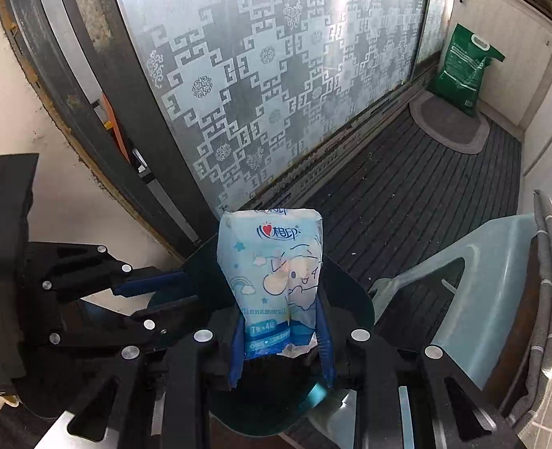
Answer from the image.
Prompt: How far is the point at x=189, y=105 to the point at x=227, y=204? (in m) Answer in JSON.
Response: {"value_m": 0.220}

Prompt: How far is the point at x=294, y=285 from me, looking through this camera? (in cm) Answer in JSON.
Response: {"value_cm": 10.6}

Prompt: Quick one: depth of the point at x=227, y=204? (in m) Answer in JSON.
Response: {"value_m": 0.453}

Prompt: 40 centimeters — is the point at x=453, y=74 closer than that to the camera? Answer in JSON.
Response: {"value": false}

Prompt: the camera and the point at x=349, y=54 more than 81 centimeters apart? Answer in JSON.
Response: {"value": false}

